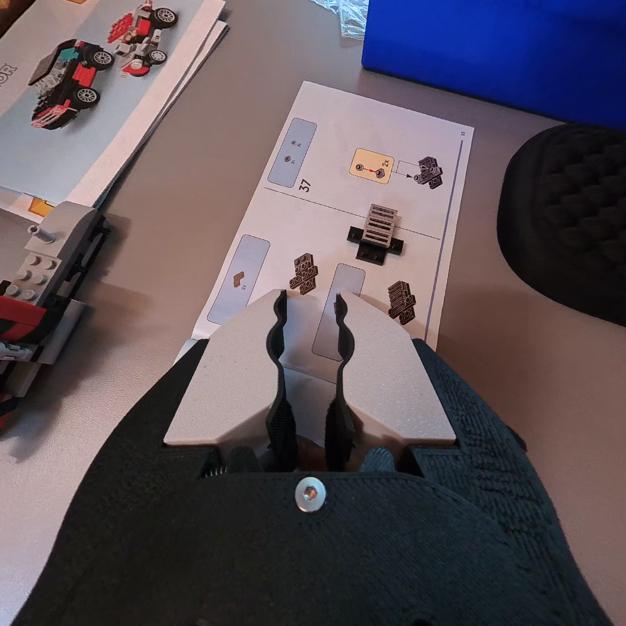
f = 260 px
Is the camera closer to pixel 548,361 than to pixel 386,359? No.
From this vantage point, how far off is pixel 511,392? 14.0cm.
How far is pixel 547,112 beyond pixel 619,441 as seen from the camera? 5.2cm.
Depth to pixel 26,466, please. 11.9cm.
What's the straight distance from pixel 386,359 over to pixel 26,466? 16.6cm.
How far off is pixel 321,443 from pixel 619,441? 15.4cm.
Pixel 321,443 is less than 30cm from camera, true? Yes.
